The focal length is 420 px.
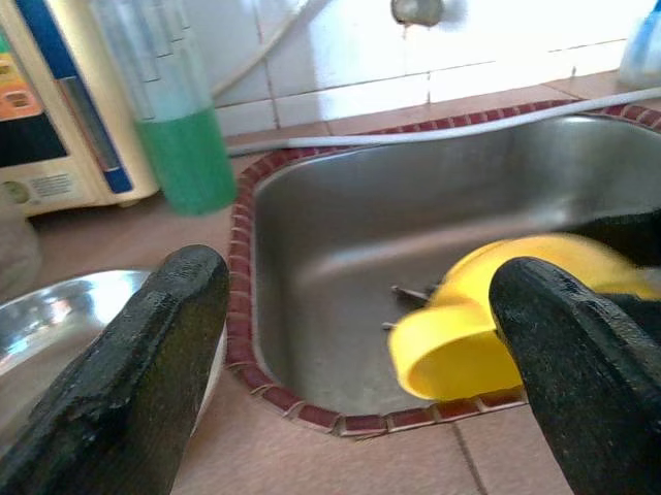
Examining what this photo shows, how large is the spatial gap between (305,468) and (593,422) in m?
0.126

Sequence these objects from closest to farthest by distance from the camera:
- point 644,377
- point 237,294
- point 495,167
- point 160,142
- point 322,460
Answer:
point 644,377 → point 322,460 → point 237,294 → point 160,142 → point 495,167

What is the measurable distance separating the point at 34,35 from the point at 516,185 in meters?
0.470

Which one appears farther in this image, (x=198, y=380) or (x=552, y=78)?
(x=552, y=78)

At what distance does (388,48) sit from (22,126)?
368 mm

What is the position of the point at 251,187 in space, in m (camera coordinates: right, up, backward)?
(-0.078, 0.055, -0.391)

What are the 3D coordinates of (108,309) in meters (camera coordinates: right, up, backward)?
(-0.132, -0.038, -0.240)

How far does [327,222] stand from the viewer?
1.533ft

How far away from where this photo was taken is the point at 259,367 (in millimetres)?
216

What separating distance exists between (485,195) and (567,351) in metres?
0.445

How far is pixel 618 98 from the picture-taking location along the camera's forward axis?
1.423 feet

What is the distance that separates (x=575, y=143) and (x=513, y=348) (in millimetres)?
447

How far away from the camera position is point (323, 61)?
472 mm

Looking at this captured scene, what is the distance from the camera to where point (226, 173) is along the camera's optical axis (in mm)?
351

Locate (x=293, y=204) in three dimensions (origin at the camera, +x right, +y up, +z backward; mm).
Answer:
(-43, 43, -434)

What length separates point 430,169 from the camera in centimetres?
46.1

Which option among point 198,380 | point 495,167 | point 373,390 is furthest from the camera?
point 495,167

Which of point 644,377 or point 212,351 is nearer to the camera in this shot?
point 644,377

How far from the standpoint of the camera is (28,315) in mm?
231

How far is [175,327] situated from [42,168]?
31.7 cm

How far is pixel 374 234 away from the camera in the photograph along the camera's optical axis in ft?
1.613

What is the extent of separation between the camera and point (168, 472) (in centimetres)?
7.1

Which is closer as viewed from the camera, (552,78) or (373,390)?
(373,390)
